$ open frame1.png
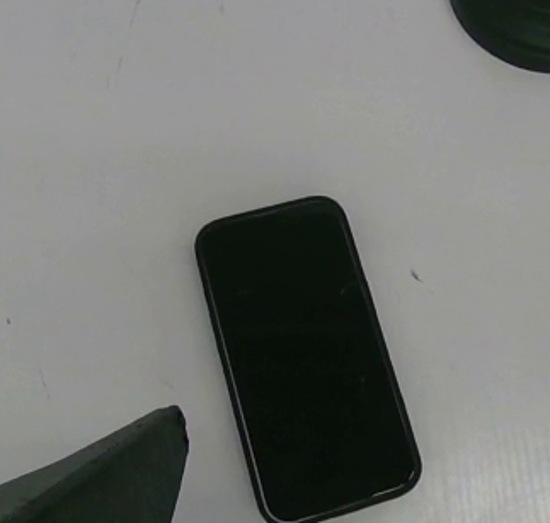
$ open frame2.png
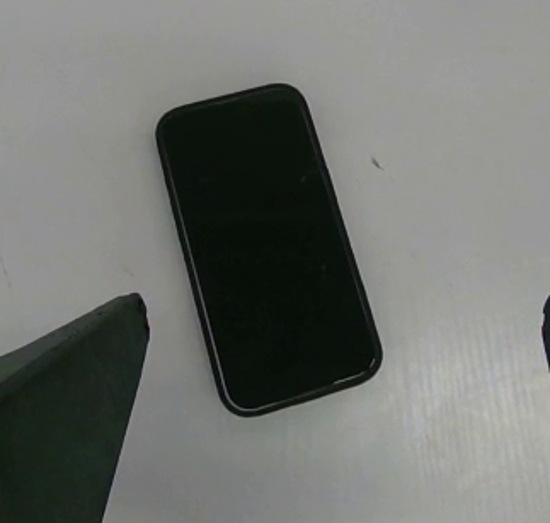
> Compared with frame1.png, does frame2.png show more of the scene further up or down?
down
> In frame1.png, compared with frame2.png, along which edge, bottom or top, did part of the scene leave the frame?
bottom
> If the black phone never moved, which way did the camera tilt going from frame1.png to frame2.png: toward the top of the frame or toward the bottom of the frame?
toward the bottom of the frame
